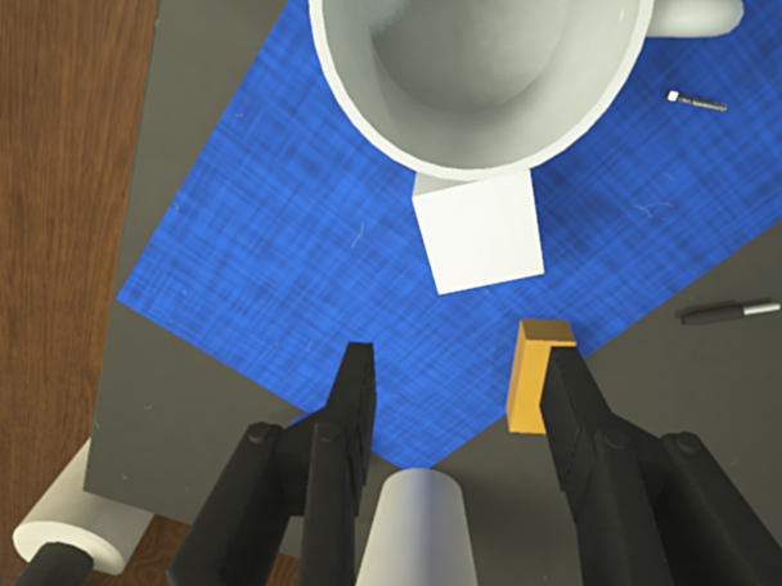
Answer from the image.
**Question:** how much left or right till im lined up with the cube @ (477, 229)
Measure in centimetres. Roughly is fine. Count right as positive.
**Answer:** 1

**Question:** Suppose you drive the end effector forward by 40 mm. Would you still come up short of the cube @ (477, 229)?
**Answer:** yes

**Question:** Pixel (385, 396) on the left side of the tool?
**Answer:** yes

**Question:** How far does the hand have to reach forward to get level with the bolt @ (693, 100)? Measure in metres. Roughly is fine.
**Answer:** 0.11

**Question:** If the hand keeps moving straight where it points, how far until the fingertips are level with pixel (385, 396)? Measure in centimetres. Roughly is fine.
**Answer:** 12

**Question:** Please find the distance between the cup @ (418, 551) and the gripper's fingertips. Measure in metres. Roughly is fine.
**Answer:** 0.19

